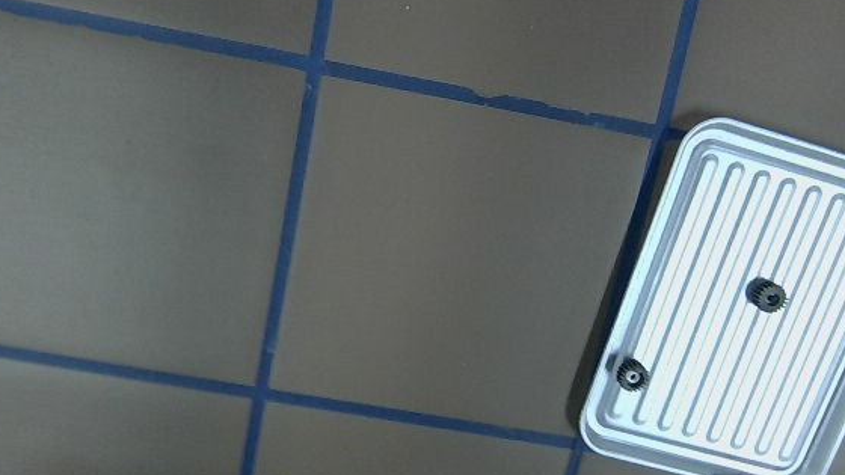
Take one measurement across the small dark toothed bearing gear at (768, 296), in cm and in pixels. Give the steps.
True span: about 2.7 cm
Opposite edges: (752, 280), (780, 308)
Span in pixels = sqrt((780 - 752)^2 + (308 - 280)^2) = 40 px
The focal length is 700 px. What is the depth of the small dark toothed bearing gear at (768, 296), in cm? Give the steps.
Distance from the camera = focal length * true span / span in pixels = 700 * 2.7 / 40 = 47.3 cm
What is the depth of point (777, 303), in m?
0.50
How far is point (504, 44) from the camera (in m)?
0.47
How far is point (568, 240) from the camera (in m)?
0.50
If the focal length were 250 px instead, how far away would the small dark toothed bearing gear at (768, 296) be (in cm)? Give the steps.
Distance from the camera = focal length * true span / span in pixels = 250 * 2.7 / 40 = 16.9 cm
